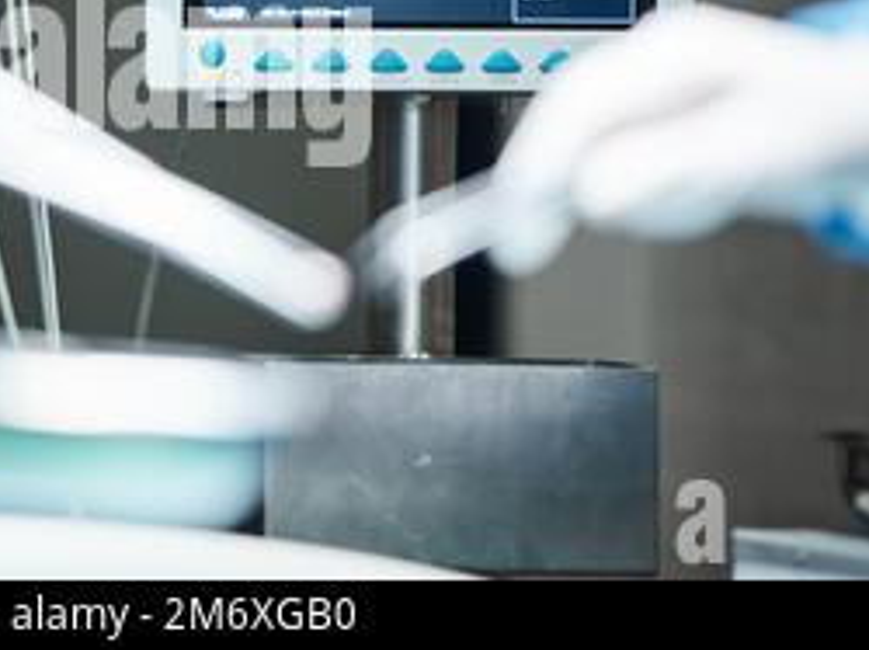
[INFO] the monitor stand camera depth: 2.24 m.
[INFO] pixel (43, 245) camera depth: 2.26 m.
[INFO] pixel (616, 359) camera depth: 2.32 m.
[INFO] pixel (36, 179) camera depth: 2.25 m.
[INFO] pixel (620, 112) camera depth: 2.29 m.
